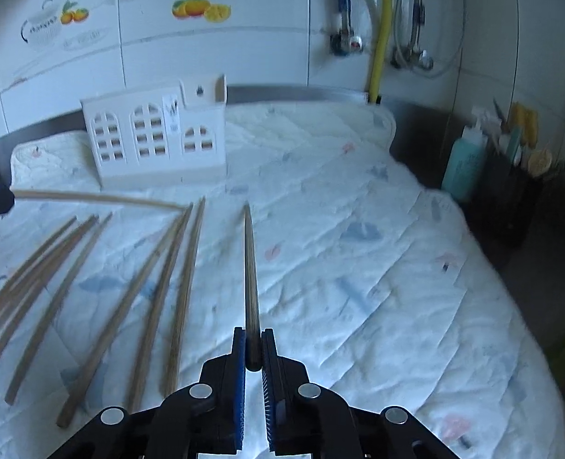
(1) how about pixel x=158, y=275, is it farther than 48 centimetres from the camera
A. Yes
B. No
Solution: B
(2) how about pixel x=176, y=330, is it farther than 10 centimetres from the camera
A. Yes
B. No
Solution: A
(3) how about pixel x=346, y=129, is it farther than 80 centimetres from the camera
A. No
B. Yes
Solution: A
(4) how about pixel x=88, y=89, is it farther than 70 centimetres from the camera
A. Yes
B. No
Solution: B
